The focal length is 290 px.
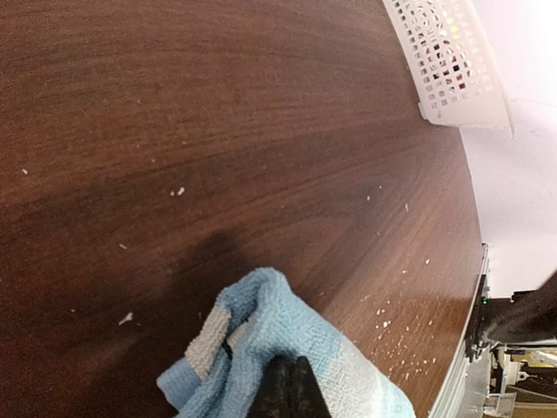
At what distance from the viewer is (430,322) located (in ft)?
0.862

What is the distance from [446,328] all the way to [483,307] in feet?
0.641

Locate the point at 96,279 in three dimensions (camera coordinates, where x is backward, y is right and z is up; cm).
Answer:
(-7.6, -5.9, -1.9)

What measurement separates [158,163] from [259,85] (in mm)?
67

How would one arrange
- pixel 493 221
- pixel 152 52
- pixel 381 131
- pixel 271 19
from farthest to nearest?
pixel 493 221, pixel 381 131, pixel 271 19, pixel 152 52

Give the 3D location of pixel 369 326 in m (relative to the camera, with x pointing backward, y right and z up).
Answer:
(-0.178, 0.055, -0.072)

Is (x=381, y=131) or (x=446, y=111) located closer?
(x=381, y=131)

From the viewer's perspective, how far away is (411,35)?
0.923 feet

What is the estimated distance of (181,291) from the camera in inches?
3.79

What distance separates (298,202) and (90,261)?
97mm

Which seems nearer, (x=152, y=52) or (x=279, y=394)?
(x=279, y=394)

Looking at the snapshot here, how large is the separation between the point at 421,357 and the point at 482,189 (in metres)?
0.476

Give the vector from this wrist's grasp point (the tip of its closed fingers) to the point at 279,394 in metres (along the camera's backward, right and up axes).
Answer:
(0.023, -0.003, 0.005)

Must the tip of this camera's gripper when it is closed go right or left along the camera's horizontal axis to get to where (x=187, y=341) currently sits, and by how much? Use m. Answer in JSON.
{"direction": "left", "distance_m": 0.036}

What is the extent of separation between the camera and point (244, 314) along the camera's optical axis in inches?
3.68

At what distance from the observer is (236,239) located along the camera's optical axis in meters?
0.115

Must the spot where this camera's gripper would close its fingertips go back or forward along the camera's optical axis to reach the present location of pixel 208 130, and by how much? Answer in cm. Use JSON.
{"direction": "forward", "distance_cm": 1.8}

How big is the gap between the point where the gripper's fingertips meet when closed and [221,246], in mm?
52

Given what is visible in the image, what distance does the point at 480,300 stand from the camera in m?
0.440

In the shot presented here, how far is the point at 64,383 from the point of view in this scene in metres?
0.062

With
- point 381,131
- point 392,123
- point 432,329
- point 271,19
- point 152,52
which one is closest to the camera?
point 152,52

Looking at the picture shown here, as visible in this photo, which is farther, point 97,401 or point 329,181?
point 329,181

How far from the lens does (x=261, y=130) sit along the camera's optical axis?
131 millimetres

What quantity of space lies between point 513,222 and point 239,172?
0.670 meters

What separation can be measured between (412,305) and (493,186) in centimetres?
48.2

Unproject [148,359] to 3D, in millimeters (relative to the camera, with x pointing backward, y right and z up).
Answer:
(-84, -46, -48)

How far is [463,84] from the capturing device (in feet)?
0.823
